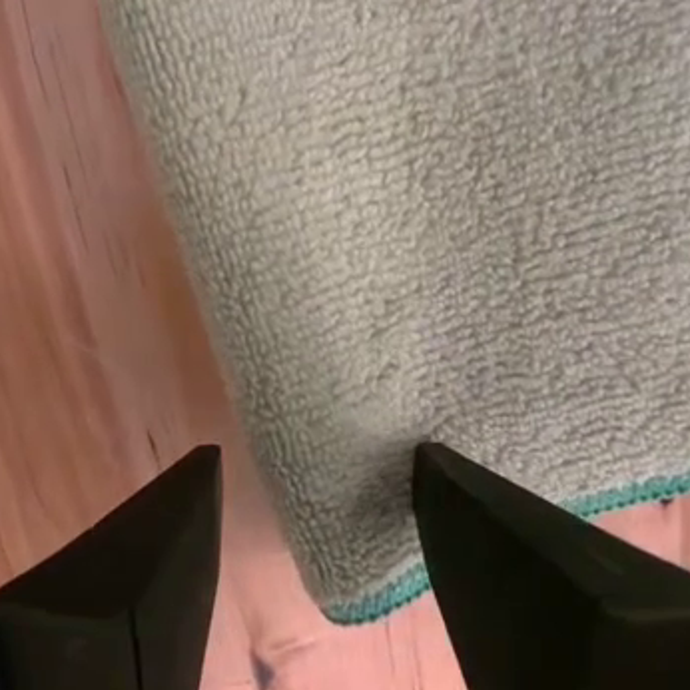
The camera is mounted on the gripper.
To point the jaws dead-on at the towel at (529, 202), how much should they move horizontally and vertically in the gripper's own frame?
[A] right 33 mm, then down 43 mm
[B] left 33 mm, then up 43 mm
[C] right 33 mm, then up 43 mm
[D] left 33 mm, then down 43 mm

[C]

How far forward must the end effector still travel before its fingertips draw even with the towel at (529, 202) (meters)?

0.013 m

